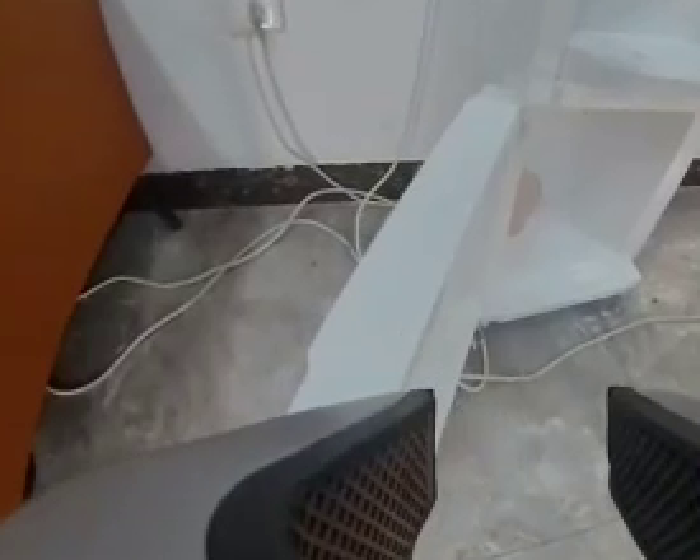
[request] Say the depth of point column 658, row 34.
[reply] About 21.1 cm.
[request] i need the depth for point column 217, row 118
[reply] The camera is 63.8 cm from point column 217, row 118.
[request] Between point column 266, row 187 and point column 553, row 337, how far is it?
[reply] My estimate is 57.9 cm.
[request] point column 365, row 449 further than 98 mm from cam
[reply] No.
